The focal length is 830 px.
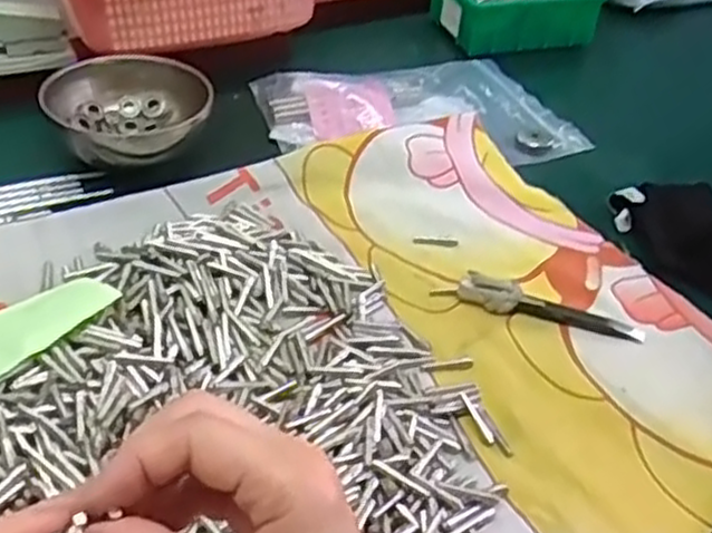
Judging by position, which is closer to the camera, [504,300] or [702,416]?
[702,416]

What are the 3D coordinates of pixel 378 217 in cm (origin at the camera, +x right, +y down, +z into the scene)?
(1.5, -3.2, 54.6)

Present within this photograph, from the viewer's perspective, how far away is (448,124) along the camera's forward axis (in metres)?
0.610

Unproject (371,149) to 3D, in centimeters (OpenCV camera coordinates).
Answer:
(1.1, -8.1, 57.7)

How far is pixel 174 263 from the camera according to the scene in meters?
0.473

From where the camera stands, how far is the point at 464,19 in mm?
736

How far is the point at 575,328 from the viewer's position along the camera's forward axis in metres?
0.475

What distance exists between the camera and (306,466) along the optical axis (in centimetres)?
25.0

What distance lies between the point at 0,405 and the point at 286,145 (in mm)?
289

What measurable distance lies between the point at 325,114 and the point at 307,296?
0.671 feet

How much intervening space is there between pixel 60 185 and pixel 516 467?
0.336 m

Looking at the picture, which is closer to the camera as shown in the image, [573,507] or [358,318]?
[573,507]

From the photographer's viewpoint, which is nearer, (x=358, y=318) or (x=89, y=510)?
(x=89, y=510)

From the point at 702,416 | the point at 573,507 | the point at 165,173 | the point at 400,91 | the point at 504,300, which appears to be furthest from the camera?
the point at 400,91

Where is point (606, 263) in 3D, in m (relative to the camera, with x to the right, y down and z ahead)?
(0.160, -0.002, 0.525)

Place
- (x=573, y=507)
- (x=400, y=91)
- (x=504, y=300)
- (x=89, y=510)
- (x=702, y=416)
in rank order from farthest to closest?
(x=400, y=91), (x=504, y=300), (x=702, y=416), (x=573, y=507), (x=89, y=510)

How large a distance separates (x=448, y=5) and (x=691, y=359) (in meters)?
0.437

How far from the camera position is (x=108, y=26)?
0.579 metres

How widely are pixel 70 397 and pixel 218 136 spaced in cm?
28.7

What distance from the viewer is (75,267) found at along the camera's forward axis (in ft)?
1.601

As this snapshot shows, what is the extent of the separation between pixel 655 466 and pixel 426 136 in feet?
0.951

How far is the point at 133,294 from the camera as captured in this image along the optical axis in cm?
44.6

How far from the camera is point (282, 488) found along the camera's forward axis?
0.241 m
